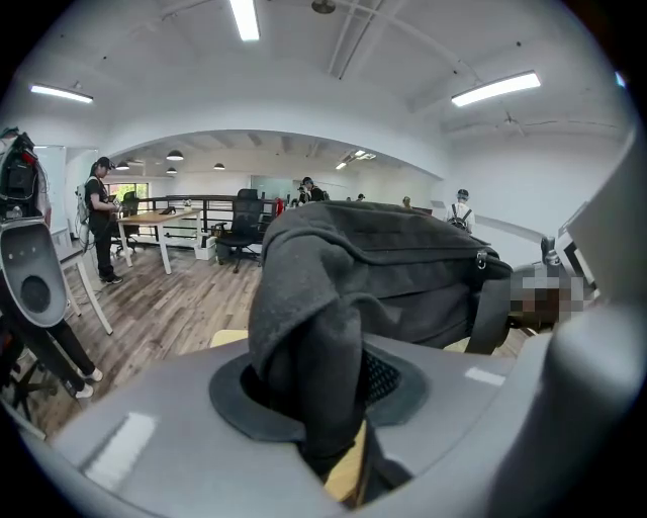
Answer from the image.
Operator: Distance from pixel (x=249, y=199) to pixel (x=224, y=267) in meters? Number only.
Robot: 1.08
Operator: depth from camera for pixel (x=194, y=217)
Report lengths in meters. Number only.
Robot: 2.23
Operator: Tell me how far into the scene pixel (x=184, y=239) sits, measured from the camera. Report lengths in meters. Number only.
Robot: 2.27
